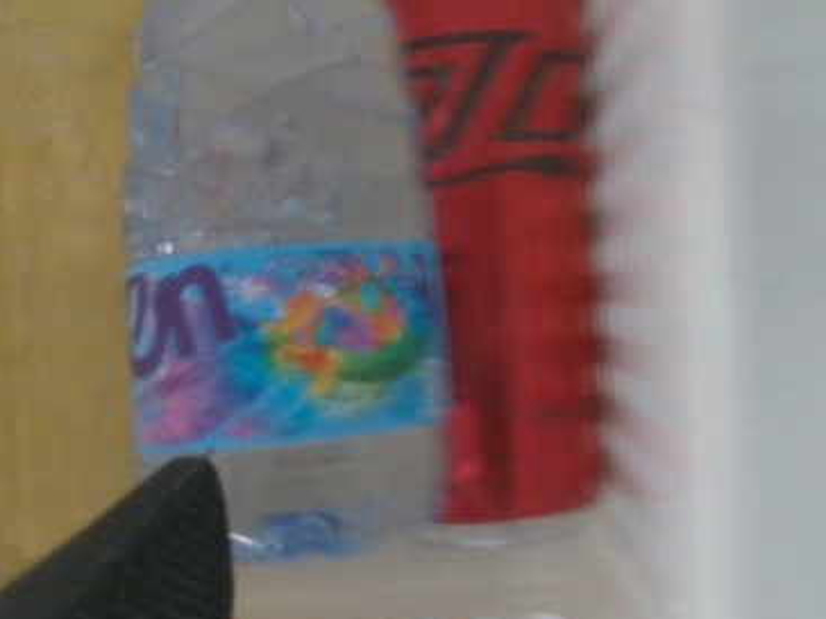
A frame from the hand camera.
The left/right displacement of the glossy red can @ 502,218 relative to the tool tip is 0.5 centimeters to the left.
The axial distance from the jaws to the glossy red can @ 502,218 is 14.2 centimeters.
